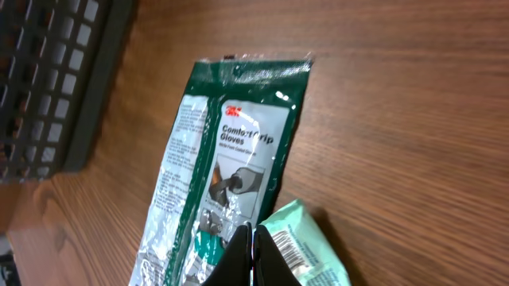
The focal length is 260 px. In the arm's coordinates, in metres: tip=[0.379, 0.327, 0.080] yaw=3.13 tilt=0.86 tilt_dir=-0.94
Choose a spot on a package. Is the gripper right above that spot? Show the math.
Package: at (239, 110)
Going straight down, the gripper lands at: (331, 222)
Error right in the picture: about -0.070 m
Error up in the picture: about 0.087 m
Picture right, in the arm's axes = (cos(yaw), sin(yaw)) = (cos(3.13), sin(3.13)) = (-1.000, 0.012)
Picture up, in the arm's axes = (-sin(yaw), cos(yaw)) = (-0.012, -1.000)
Move = error right * picture right + error up * picture up = -0.070 * (-1.000, 0.012) + 0.087 * (-0.012, -1.000) = (0.069, -0.088) m
Target = tip + move = (0.379, 0.327) + (0.069, -0.088) = (0.448, 0.239) m
Length of the move = sqrt(0.069^2 + (-0.088)^2) = 0.112 m
Lined up (within 0.02 m)? 0.112 >= 0.02, so no
